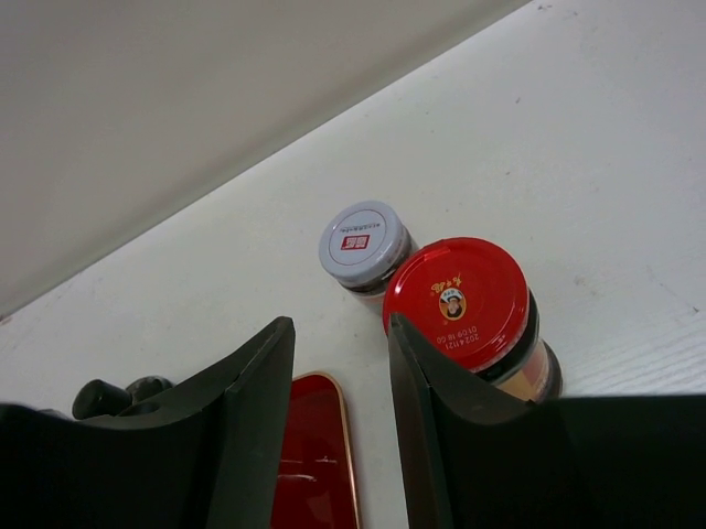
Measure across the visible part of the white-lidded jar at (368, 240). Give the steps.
True size ≈ 6.2 cm
Edges: (342, 284), (390, 206)
Size in the image = √((390 − 342)² + (284 − 206)²) = 92 px
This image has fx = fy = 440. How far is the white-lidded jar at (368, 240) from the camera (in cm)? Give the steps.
Distance = focal length × true size ÷ size in the image = 440 × 6.2 ÷ 92 = 29.7 cm
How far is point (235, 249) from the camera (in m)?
0.518
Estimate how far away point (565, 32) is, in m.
0.433
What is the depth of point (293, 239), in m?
0.475
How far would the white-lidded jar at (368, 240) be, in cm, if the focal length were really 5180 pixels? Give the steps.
Distance = focal length × true size ÷ size in the image = 5180 × 6.2 ÷ 92 = 349.1 cm
